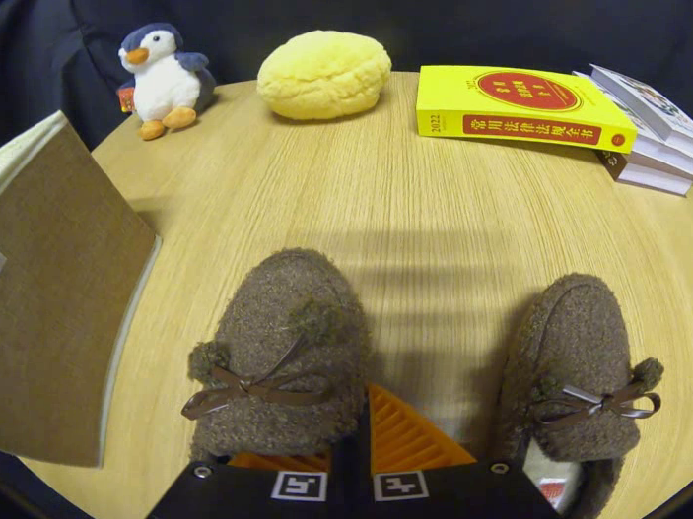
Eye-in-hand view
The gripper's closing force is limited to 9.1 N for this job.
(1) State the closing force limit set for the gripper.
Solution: The closing force limit is 9.1 N.
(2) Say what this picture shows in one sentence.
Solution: A gripper is positioned at a pair of brown slippers on a wooden table that also holds a plush penguin, a fluffy yellow object and several books.
(3) how far is the thick yellow book near [521, 108] from the yellow bun-shaped cushion near [324, 75] in real life
(Unit: centimetres)
Solution: about 22.1 cm
(4) Which would the camera see as farther away: the ribbon bow near [245, 389] or the thick yellow book near [521, 108]?
Solution: the thick yellow book
(5) Are the camera and the yellow bun-shaped cushion near [324, 75] separated by more than 56 cm? Reply YES or NO.
Solution: NO
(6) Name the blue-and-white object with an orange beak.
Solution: A plush penguin toy.
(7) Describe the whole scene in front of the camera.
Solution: A pair of fuzzy brown slippers with bows and pom-poms sits at the near side of a light wooden table, close to a gripper with orange fingers. Behind them are a plush penguin, a fluffy yellow object and a yellow book beside a stack of other books. A brown, board-like object stands at the left, and dark fabric hangs in the background.
